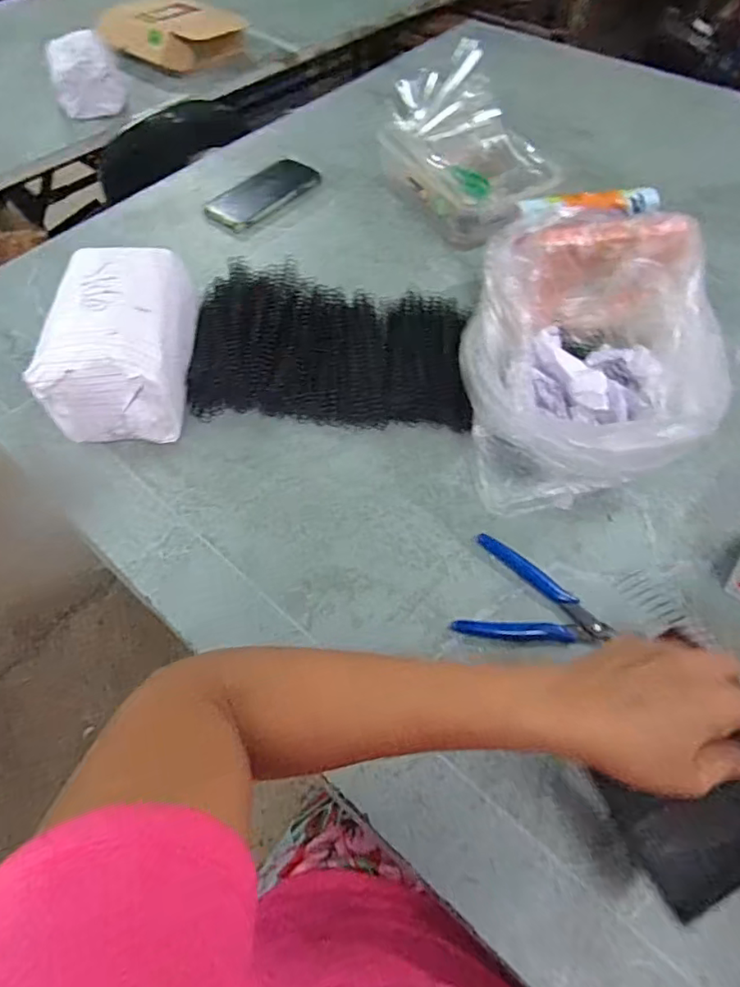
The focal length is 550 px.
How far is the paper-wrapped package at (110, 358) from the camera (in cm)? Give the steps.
Opposite edges: (108, 248), (108, 443)
Physical span across the view: about 19.2 cm
Apparent span = 443 - 248 = 195 px
Depth = focal length * physical span / apparent span = 550 * 19.2 / 195 = 54.2 cm
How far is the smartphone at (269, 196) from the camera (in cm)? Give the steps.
Opposite edges: (215, 225), (309, 166)
Physical span across the view: about 15.5 cm
Apparent span = sqrt((309 - 215)^2 + (225 - 166)^2) = 111 px
Depth = focal length * physical span / apparent span = 550 * 15.5 / 111 = 76.8 cm
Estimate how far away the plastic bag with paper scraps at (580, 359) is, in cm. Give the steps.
Opposite edges: (561, 207), (561, 507)
Physical span across the view: about 28.0 cm
Apparent span = 507 - 207 = 300 px
Depth = focal length * physical span / apparent span = 550 * 28.0 / 300 = 51.3 cm
